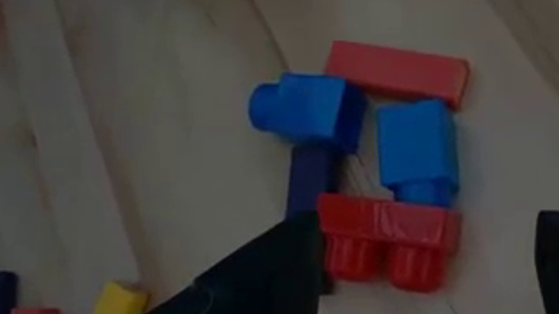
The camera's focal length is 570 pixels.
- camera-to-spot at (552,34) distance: 27.0 cm
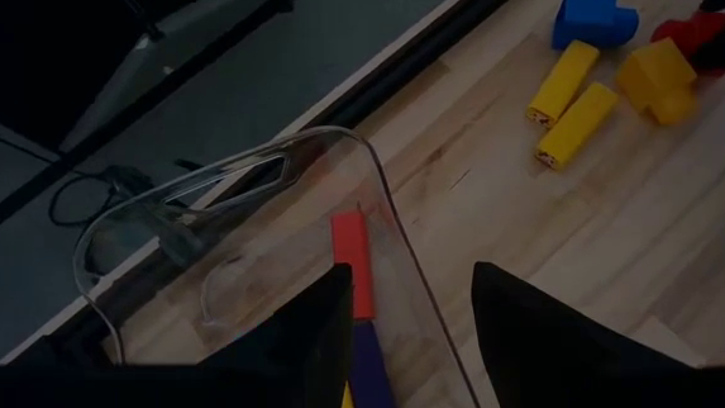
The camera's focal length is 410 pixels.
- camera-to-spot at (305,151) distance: 33.3 cm
